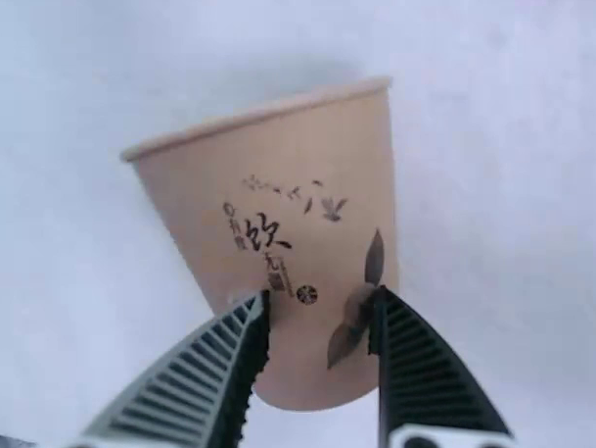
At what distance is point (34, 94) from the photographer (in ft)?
0.581

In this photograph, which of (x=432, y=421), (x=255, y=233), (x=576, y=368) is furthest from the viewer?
(x=576, y=368)

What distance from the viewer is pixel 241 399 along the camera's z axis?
0.102 meters

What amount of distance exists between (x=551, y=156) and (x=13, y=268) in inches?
9.30

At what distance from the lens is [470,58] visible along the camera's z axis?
14.0 centimetres

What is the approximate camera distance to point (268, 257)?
0.415 ft

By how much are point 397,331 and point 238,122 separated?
0.216ft

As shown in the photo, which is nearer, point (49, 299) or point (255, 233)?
point (255, 233)

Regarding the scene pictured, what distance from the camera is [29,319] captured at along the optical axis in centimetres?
22.8

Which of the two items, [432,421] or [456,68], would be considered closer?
[432,421]

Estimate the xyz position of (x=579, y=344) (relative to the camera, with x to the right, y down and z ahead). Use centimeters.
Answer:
(10.3, 4.4, 16.7)

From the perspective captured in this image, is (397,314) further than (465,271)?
No

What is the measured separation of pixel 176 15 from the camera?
15.3cm

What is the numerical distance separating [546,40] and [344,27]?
0.060 m

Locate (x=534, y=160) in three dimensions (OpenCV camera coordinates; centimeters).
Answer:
(7.7, -2.1, 14.7)

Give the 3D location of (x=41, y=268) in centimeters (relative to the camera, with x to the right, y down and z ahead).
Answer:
(-12.4, 2.1, 21.2)

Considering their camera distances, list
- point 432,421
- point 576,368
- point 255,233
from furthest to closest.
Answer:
point 576,368 → point 255,233 → point 432,421

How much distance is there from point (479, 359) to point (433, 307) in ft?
0.094

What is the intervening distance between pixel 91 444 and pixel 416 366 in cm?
6.8

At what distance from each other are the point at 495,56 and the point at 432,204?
0.051m

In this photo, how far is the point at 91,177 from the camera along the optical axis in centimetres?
18.7

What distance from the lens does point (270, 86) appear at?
0.156 m

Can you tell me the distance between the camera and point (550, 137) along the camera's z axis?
144mm
